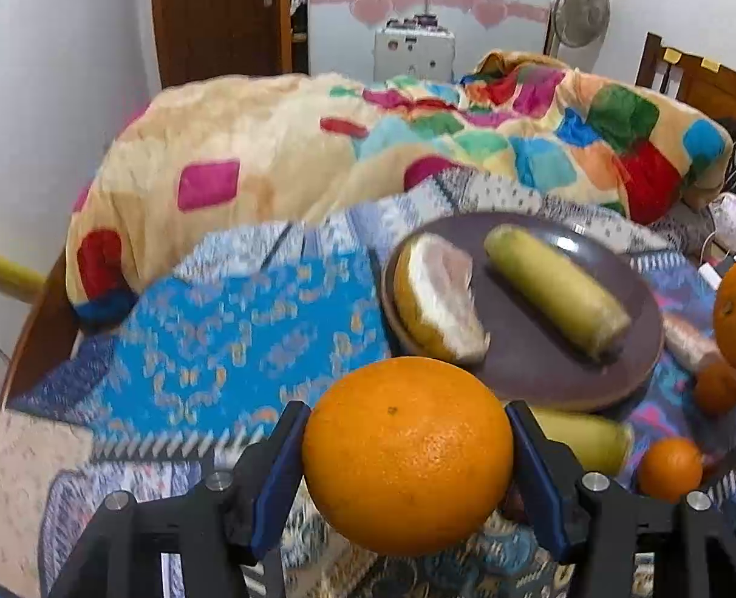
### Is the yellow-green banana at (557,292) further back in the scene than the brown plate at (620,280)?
no

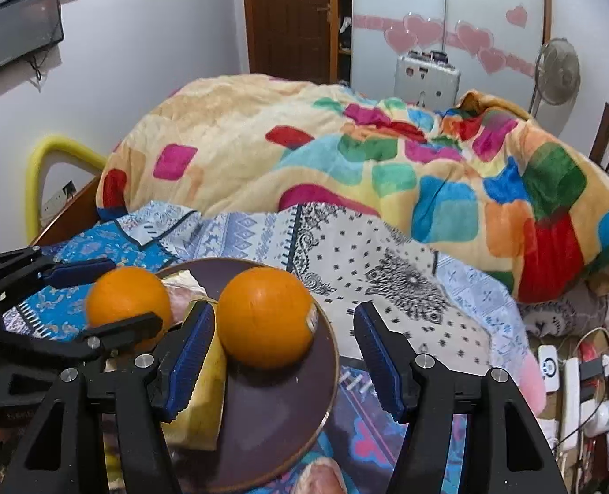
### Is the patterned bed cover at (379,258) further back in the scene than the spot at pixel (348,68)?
no

